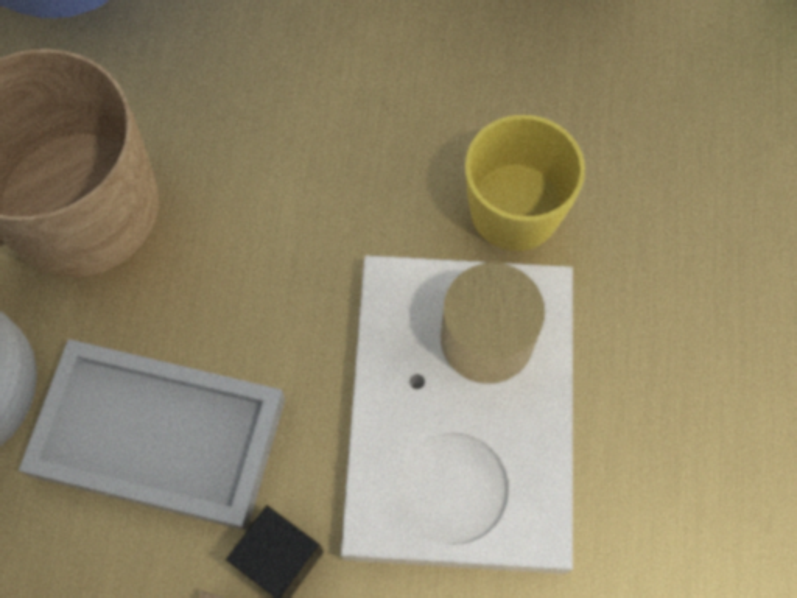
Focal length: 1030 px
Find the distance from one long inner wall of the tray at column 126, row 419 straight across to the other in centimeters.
4.6 cm.
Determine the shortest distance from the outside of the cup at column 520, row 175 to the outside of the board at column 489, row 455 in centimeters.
1.1 cm.
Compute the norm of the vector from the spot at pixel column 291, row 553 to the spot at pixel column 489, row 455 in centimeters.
9.1 cm.
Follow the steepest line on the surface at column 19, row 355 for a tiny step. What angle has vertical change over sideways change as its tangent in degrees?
90°.
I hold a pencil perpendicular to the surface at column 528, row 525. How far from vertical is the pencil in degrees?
0°.
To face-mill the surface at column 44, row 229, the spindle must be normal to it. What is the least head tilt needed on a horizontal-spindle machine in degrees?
2°.
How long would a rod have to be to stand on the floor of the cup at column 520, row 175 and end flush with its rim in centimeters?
3.5 cm.
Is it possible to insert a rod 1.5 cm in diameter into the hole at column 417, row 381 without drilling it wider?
No.
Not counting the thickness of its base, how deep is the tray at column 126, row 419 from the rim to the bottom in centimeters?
0.8 cm.
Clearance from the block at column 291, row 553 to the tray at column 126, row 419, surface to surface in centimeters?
0.5 cm.
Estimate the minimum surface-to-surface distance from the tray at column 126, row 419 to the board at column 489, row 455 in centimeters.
3.1 cm.
